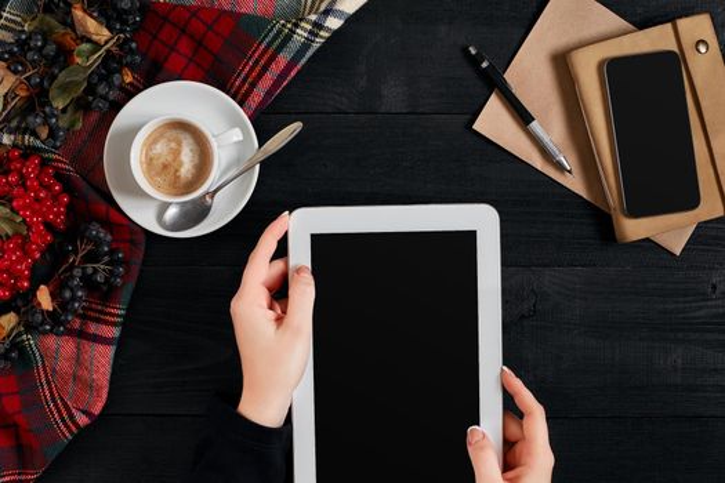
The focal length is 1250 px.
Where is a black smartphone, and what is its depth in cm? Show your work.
Position in the image: (652, 134)
Opposite edges: (641, 54), (663, 213)
Size in the image = sqrt((663 - 641)^2 + (213 - 54)^2) = 161 px
Physical size: about 14.0 cm
Depth = focal length * physical size / size in the image = 1250 * 14.0 / 161 = 108.7 cm
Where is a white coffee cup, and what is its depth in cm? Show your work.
Position in the image: (213, 146)
Opposite edges: (131, 170), (243, 137)
Size in the image = sqrt((243 - 131)^2 + (170 - 137)^2) = 117 px
Physical size: about 9.8 cm
Depth = focal length * physical size / size in the image = 1250 * 9.8 / 117 = 104.7 cm
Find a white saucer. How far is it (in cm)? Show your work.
Position in the image: (205, 115)
Opposite edges: (108, 184), (249, 120)
Size in the image = sqrt((249 - 108)^2 + (184 - 120)^2) = 155 px
Physical size: about 13.2 cm
Depth = focal length * physical size / size in the image = 1250 * 13.2 / 155 = 106.5 cm
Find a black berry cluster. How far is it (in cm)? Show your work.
Position in the image: (78, 279)
Opposite edges: (39, 331), (111, 236)
Size in the image = sqrt((111 - 39)^2 + (331 - 236)^2) = 119 px
Physical size: about 10.1 cm
Depth = focal length * physical size / size in the image = 1250 * 10.1 / 119 = 106.1 cm
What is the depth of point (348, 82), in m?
1.105
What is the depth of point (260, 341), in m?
1.007
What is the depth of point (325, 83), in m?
1.105
